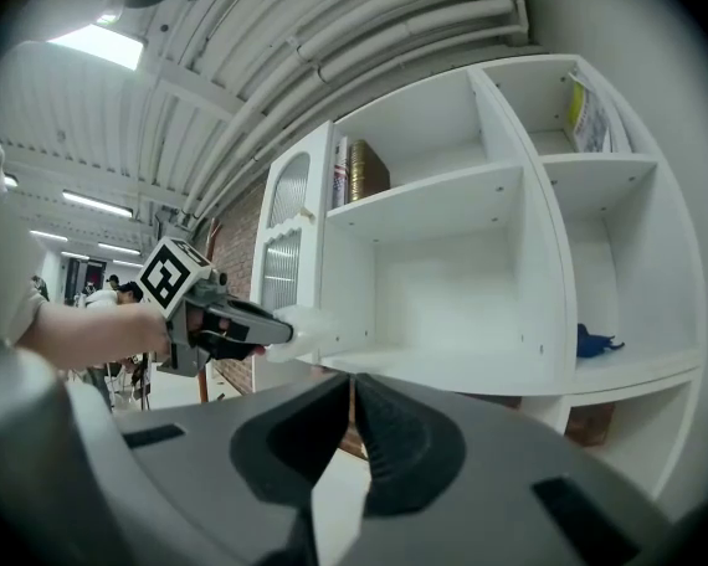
Question: Is the distance from the camera to the pack located at column 304, row 327 smaller than the distance from the camera to the surface at column 244, row 273?
Answer: Yes.

Question: As seen in the photo, which lies farther from the camera: the surface at column 318, row 319 or the surface at column 263, row 221?
Answer: The surface at column 263, row 221.

Question: What is the distance between the camera and the surface at column 420, row 320 in mm?
Answer: ~493 mm.

Question: Which of the surface at column 453, row 256 or the surface at column 281, row 391 is the shorter distance from the camera?
Answer: The surface at column 281, row 391.

Question: Distance of the surface at column 293, row 364 from the lens in mm?
Answer: ~633 mm.

